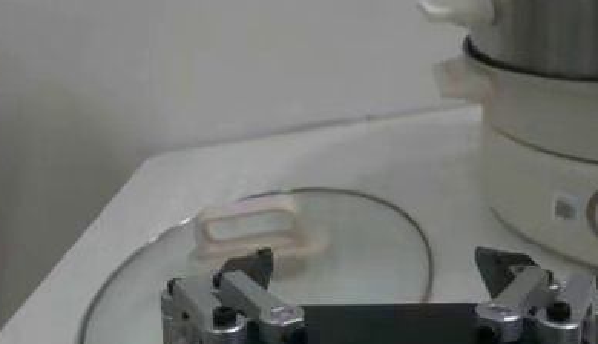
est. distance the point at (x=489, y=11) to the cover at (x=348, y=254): 225mm.
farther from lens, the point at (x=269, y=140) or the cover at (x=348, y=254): The point at (x=269, y=140).
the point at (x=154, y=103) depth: 731mm.
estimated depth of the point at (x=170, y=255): 488mm.
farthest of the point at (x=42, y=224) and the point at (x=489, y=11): The point at (x=42, y=224).
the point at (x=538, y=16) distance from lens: 295mm.
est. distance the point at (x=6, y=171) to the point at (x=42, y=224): 97mm.
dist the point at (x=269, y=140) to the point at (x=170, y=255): 268mm.
